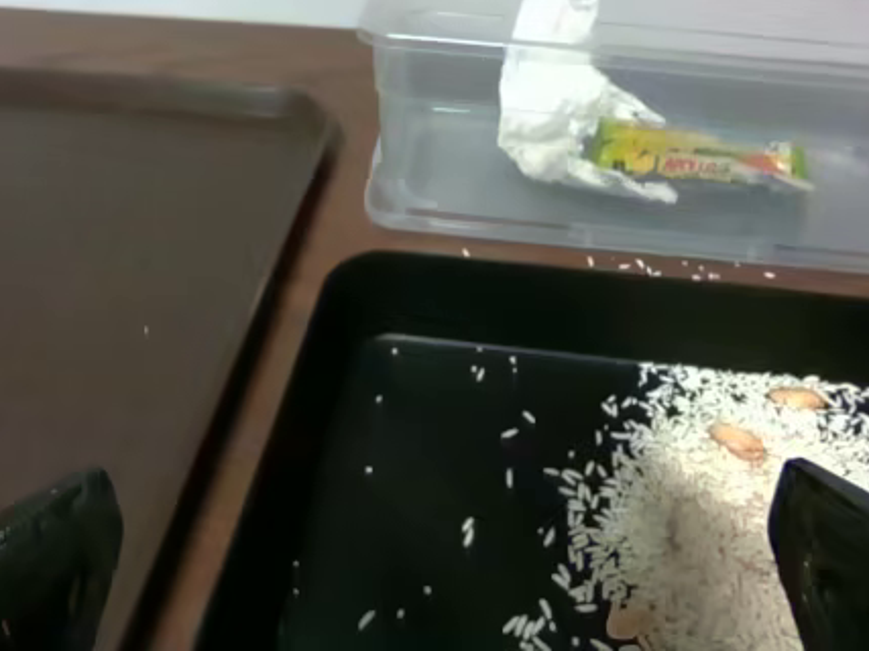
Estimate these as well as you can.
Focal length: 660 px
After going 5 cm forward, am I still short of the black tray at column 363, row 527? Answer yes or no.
Yes

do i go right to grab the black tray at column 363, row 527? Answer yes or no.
No

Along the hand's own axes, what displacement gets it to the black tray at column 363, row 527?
Left: 2.4 cm, then down: 9.7 cm, then forward: 9.6 cm

